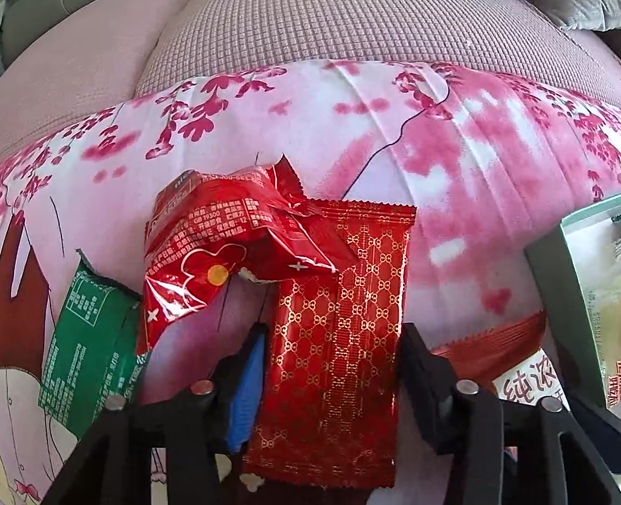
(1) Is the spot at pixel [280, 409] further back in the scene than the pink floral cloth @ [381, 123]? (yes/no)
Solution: no
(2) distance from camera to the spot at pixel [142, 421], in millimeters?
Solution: approx. 65 millimeters
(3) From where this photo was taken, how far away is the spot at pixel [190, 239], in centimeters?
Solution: approx. 8.6 centimeters
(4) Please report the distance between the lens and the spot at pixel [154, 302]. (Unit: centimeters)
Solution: approx. 8.5 centimeters
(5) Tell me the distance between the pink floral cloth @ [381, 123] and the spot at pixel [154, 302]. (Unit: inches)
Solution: approx. 5.3 inches
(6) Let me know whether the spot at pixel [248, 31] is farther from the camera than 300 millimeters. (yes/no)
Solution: no
